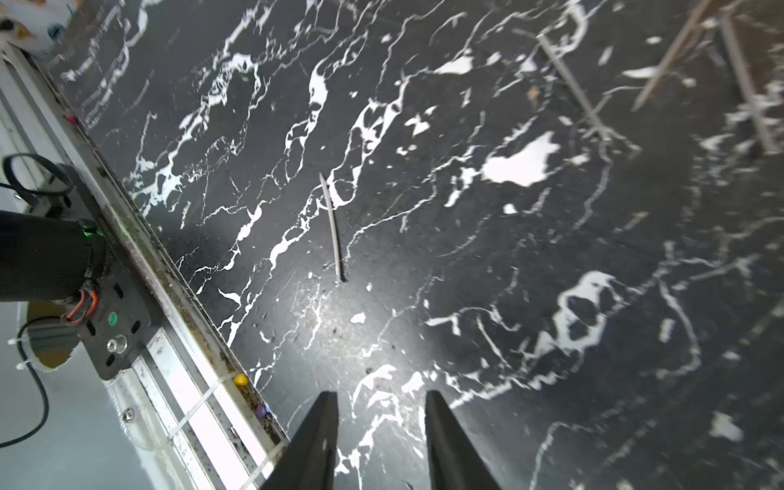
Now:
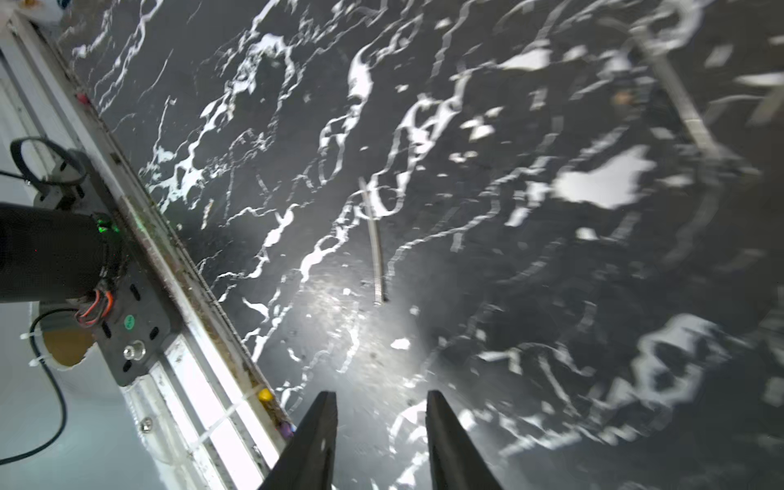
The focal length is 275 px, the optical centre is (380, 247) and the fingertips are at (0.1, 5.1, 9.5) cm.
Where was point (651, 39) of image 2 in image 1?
[554, 44]
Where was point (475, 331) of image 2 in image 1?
[422, 301]
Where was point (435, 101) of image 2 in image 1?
[381, 104]
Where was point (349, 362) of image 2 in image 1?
[313, 339]
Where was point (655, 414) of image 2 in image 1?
[572, 359]
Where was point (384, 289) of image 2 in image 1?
[342, 271]
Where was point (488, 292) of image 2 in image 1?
[431, 266]
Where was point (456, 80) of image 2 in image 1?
[399, 85]
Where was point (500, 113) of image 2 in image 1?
[434, 111]
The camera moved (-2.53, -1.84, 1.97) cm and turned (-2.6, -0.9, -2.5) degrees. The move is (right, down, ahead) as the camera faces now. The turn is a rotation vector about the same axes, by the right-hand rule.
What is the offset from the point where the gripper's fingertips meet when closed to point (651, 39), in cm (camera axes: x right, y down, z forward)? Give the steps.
Match in image 1: (554, 44)
Lens distortion: small
Corrected for the turn = (554, 44) rotated by (2.6, 0.9, 2.5) degrees = (576, 30)
Disparity in x = 576 - 651 = -75 px
Pixels from centre = 576 - 380 = 196 px
Depth = (focal length * move right - pixels from centre * move ahead) / disparity = (275 * (-2.53) - 196 * 1.97) / (-75) = (-695.75 - 386.12) / (-75) = -1081.87 / (-75) = 14.4 cm
Right of the camera: about 14.2 cm
Down from the camera: about -10.2 cm
Offset = (right, down, depth) - fingertips = (14.2, -10.2, 14.4) - (0.1, 5.1, 9.5) = (14.1, -15.3, 4.9) cm
Between the fingers? no
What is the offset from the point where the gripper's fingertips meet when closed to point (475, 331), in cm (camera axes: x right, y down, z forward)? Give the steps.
Match in image 1: (422, 301)
Lens distortion: small
Corrected for the turn = (422, 301) rotated by (2.6, 0.9, 2.5) degrees = (424, 290)
Disparity in x = 424 - 475 = -51 px
Pixels from centre = 424 - 380 = 44 px
Depth = (focal length * move right - pixels from centre * move ahead) / disparity = (275 * (-2.53) - 44 * 1.97) / (-51) = (-695.75 - 86.68) / (-51) = -782.43 / (-51) = 15.3 cm
Right of the camera: about 5.3 cm
Down from the camera: about 4.4 cm
Offset = (right, down, depth) - fingertips = (5.3, 4.4, 15.3) - (0.1, 5.1, 9.5) = (5.2, -0.7, 5.8) cm
Between the fingers? no
